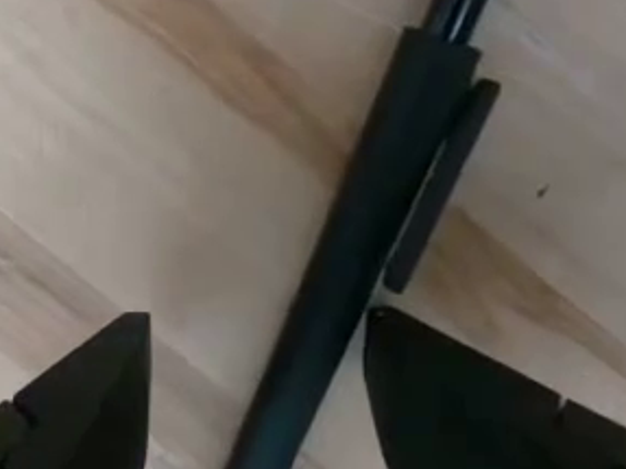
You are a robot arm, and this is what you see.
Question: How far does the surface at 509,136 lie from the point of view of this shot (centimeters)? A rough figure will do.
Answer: 11 centimeters, roughly.

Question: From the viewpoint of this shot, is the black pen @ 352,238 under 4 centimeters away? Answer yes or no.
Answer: no

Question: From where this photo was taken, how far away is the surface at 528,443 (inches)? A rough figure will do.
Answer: 3 inches.

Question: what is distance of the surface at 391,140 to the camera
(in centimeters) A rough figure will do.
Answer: 10 centimeters.

